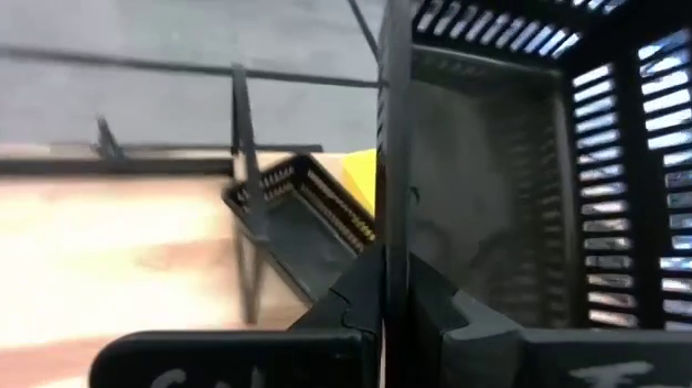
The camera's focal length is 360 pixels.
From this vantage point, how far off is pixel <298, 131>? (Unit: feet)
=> 6.1ft.
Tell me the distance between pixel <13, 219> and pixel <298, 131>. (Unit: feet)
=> 5.0ft.
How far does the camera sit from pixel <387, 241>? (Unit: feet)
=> 0.3ft.
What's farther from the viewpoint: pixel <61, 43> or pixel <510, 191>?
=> Pixel <61, 43>.
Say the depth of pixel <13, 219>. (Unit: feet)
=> 1.2ft.
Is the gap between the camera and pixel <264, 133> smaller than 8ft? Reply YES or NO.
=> YES.
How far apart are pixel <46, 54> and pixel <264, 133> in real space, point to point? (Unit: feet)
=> 3.5ft.
